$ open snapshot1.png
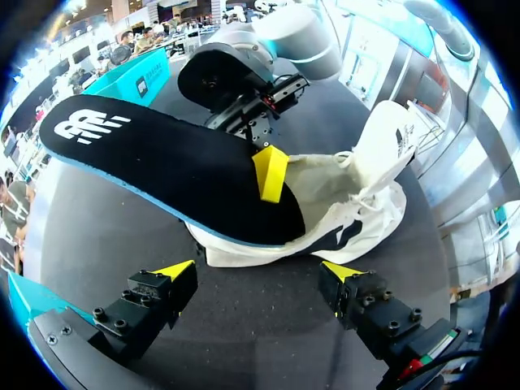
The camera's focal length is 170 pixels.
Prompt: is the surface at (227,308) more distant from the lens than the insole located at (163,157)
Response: yes

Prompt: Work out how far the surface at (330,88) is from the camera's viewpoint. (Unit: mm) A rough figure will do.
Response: 431 mm

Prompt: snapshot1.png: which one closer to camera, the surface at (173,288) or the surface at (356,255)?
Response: the surface at (173,288)

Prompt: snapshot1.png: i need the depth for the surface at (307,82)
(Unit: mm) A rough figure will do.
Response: 128 mm

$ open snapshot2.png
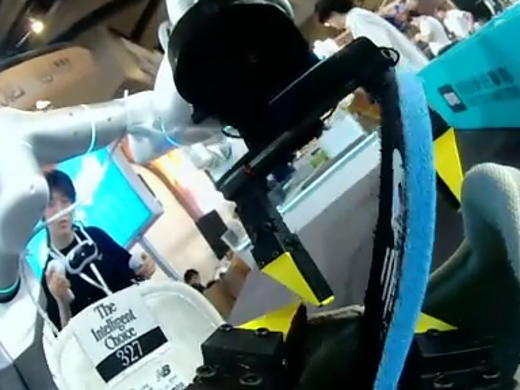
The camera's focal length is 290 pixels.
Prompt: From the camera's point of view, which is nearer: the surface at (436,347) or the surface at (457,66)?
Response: the surface at (436,347)

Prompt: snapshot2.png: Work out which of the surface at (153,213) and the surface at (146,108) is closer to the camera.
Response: the surface at (146,108)

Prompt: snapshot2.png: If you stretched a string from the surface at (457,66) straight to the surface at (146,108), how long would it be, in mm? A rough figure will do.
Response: 579 mm

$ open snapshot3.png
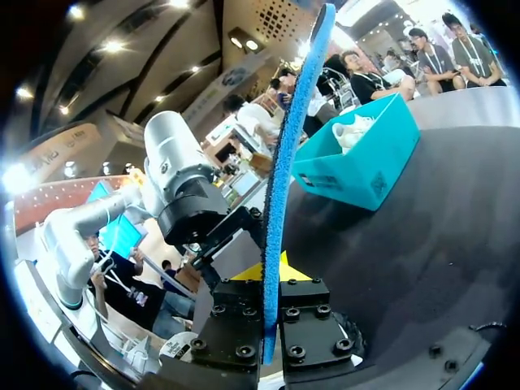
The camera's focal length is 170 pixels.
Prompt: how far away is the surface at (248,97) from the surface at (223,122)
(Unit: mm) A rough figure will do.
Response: 1391 mm

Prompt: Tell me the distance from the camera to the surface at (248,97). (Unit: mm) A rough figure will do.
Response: 5713 mm

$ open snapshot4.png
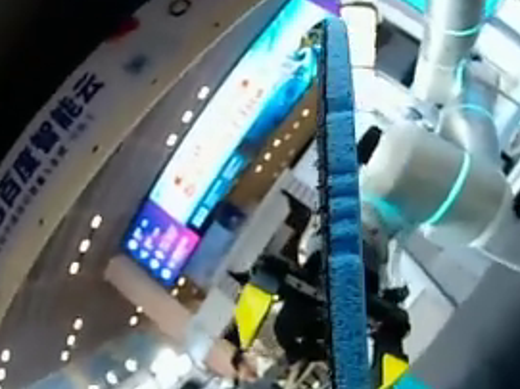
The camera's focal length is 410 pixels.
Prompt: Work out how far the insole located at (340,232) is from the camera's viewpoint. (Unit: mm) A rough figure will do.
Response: 80 mm

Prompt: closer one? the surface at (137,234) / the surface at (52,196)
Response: the surface at (52,196)

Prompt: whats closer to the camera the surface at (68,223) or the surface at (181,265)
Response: the surface at (68,223)

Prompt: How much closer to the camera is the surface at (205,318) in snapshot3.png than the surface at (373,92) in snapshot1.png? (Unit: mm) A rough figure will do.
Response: 959 mm

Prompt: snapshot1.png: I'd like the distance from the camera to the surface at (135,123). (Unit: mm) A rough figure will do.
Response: 72 mm

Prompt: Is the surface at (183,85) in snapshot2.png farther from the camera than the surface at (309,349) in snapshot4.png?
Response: no

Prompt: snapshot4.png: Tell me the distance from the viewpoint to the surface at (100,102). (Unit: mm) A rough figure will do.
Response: 5090 mm

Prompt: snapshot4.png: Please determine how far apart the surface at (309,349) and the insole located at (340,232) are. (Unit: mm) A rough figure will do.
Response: 303 mm

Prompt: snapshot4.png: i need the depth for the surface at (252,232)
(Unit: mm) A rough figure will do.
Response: 6670 mm

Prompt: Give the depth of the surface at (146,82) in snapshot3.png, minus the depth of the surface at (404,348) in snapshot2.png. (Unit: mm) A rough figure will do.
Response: 3552 mm

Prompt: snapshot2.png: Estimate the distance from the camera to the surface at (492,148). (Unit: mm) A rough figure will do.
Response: 287 mm

